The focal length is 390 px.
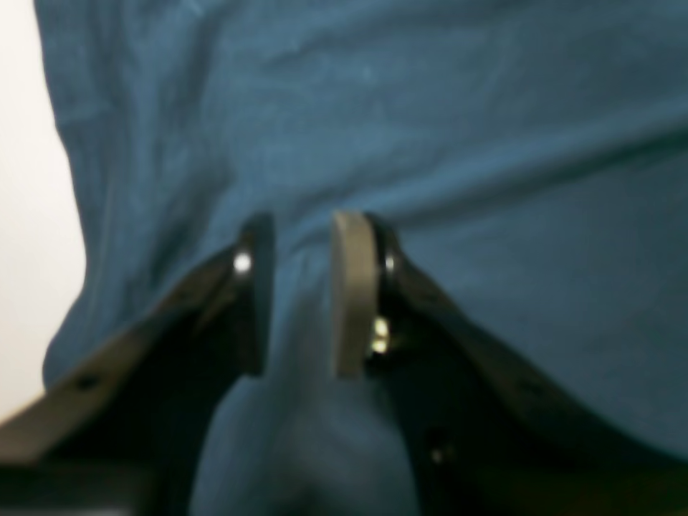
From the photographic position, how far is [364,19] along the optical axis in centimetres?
16.9

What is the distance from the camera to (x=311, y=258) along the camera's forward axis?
0.540 feet

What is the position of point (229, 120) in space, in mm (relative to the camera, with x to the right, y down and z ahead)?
(-51, -61, 169)

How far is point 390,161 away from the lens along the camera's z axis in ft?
0.545

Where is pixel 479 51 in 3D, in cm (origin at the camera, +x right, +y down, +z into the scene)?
(5.6, -8.6, 16.8)

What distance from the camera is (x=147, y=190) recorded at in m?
0.163

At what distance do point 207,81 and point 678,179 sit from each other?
20.0cm

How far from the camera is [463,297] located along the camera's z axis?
16.4cm

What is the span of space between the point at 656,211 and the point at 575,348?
64 millimetres

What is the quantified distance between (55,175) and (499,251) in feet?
0.641

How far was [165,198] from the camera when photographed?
163 millimetres

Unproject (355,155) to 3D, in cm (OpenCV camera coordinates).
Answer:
(0.5, -4.3, 16.6)

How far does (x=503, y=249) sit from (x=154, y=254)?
5.79 inches

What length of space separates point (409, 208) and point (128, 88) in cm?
13.4

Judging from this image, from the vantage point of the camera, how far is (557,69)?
0.552 feet

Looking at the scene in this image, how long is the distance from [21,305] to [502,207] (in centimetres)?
21.4

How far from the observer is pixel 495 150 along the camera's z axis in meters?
0.167

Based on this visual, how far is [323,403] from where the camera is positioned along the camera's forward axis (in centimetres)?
15.8
